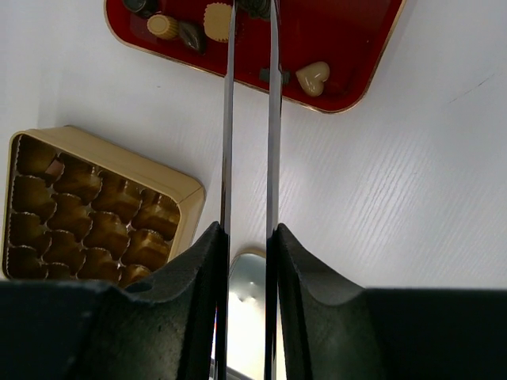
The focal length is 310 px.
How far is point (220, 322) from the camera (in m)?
0.12
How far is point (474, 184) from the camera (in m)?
0.27
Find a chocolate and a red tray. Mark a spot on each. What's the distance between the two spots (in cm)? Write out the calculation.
Chocolate: pixel (191, 32), depth: about 26.5 cm
Red tray: pixel (344, 33), depth: about 25.2 cm
Offset in the image plane: about 12.8 cm
Depth offset = 26.5 - 25.2 = 1.3 cm
Straight-line distance = sqrt(offset in the image plane^2 + depth offset^2) = sqrt(12.8^2 + 1.3^2) = 12.9 cm
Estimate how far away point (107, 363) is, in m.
0.04
